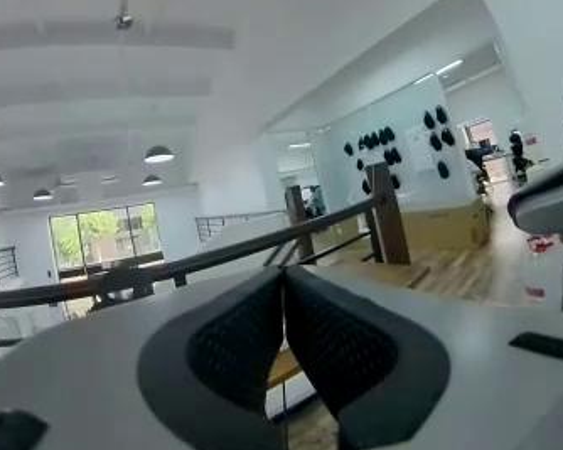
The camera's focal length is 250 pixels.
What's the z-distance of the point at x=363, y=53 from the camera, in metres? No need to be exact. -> 1.68
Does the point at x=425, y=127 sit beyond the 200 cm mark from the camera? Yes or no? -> yes
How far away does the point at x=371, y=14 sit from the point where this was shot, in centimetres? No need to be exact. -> 146
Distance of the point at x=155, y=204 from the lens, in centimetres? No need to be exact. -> 610
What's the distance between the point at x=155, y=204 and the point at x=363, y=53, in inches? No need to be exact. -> 234
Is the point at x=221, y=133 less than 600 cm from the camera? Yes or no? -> yes
